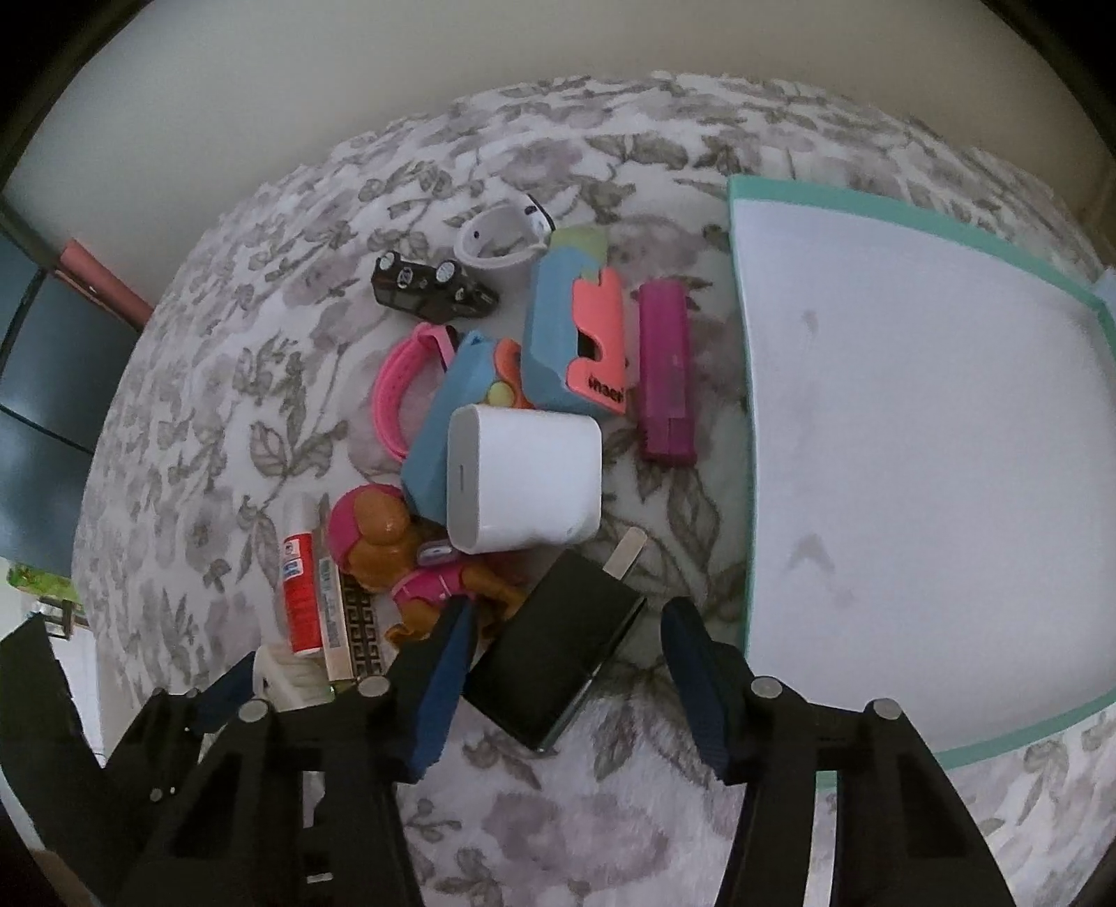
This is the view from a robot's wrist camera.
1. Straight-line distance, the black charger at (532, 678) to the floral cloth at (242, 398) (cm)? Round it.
27
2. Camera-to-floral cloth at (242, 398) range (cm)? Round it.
23
